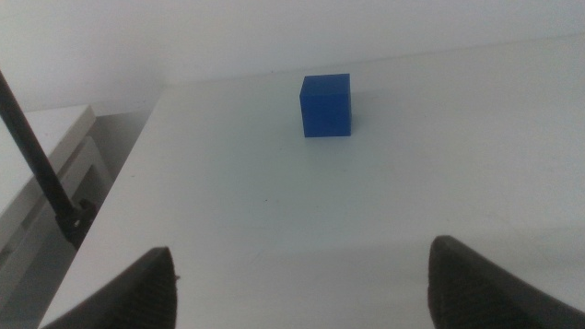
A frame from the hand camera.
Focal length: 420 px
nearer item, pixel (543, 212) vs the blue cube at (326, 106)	pixel (543, 212)
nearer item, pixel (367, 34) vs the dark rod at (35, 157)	dark rod at (35, 157)
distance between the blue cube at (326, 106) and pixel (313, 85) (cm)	3
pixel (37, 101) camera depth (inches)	25
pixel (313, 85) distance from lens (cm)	43
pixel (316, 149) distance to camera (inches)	17
